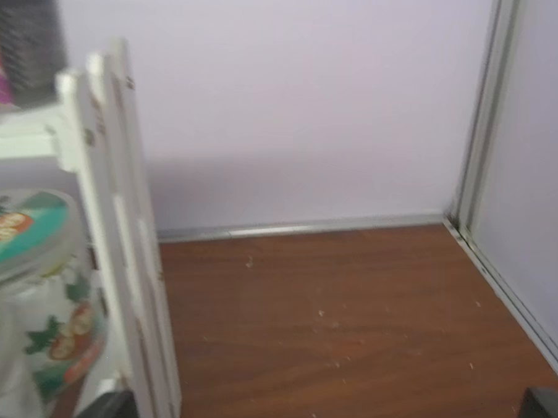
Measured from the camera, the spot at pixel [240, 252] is 612 millimeters away.
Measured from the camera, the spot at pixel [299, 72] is 542 millimeters away.
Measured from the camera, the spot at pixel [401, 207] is 652 millimeters away.
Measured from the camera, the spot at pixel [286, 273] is 567 millimeters away.
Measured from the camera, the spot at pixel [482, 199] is 585 millimeters away.
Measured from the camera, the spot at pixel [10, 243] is 231 millimeters away.
